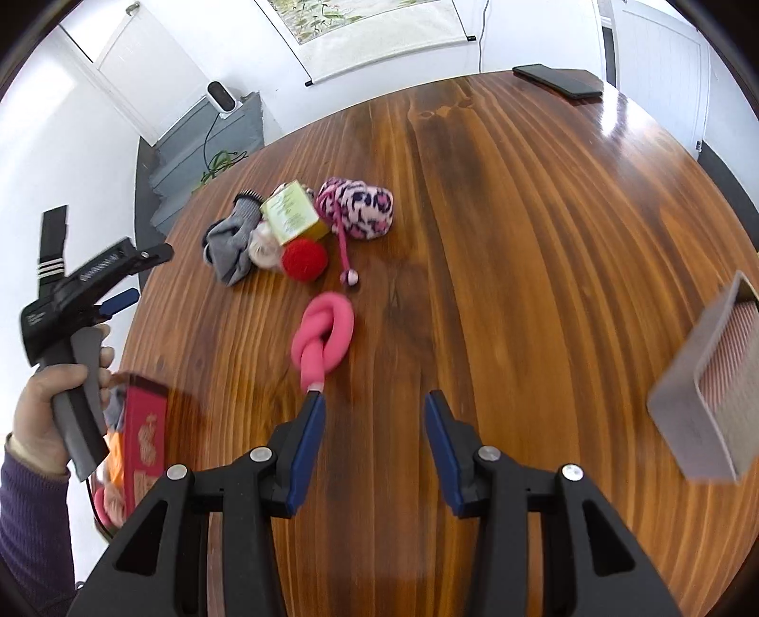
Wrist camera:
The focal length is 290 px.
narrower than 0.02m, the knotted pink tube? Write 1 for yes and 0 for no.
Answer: 0
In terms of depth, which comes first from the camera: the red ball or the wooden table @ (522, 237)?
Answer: the wooden table
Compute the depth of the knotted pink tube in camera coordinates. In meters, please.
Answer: approximately 0.221m
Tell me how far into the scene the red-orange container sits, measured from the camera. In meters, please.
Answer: approximately 0.234m
